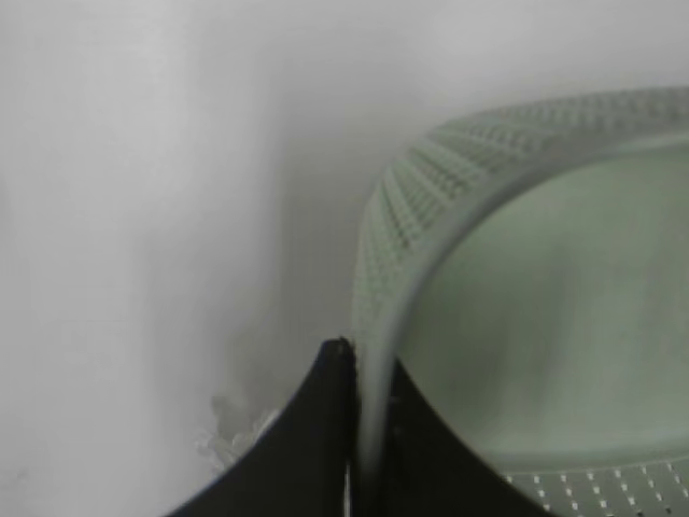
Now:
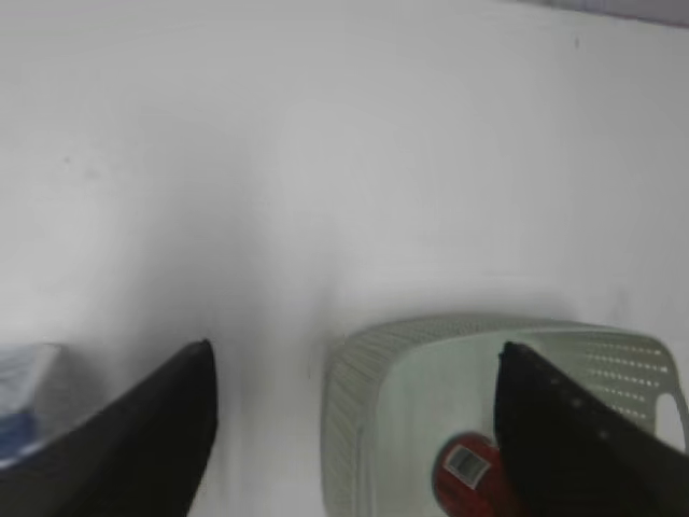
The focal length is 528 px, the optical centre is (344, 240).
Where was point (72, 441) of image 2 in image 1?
on the gripper
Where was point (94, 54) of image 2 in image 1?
out of view
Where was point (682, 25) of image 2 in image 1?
out of view
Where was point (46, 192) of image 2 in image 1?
out of view
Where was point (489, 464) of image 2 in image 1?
out of view
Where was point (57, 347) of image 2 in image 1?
out of view
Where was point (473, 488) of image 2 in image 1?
out of view
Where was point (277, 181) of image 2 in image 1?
out of view
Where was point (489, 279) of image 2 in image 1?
out of view
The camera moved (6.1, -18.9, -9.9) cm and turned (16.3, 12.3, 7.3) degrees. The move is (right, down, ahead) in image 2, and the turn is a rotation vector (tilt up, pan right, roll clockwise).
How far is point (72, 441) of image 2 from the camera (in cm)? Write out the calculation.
Same point in image 1: it moves with the camera, so can't triangulate
Depth ~ 7.9 cm
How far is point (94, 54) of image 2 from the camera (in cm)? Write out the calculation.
Same point in image 1: out of view, so can't triangulate
Depth ~ 26.6 cm
